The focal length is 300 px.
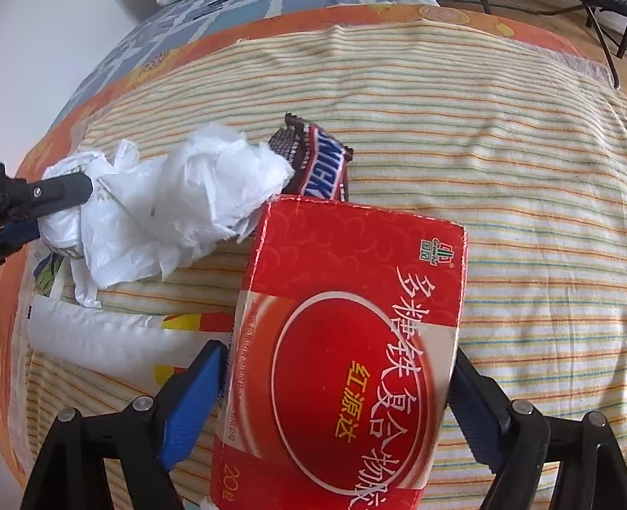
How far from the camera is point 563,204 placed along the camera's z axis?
4.62 inches

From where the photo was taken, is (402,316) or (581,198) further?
(581,198)

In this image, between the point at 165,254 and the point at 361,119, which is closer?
the point at 165,254

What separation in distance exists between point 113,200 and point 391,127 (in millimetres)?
166

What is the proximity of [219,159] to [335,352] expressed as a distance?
0.08m

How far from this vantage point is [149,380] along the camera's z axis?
0.12 meters

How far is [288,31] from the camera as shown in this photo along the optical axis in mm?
262

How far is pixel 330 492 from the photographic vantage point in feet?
0.26

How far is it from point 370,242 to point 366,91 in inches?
5.11

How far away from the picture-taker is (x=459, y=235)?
3.68 inches

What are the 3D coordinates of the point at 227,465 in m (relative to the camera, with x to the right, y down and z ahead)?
(-0.033, 0.078, 0.087)

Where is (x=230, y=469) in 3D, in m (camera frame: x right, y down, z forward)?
(-0.032, 0.079, 0.086)

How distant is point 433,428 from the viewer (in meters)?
0.08

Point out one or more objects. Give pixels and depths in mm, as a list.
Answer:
- crumpled white tissue (226, 172): 104 mm
- red cardboard box (342, 360): 90 mm

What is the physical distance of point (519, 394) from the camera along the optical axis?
94 mm

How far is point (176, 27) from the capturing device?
0.47 m

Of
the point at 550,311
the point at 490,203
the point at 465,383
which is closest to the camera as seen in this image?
the point at 465,383

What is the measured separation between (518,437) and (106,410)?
20.6cm
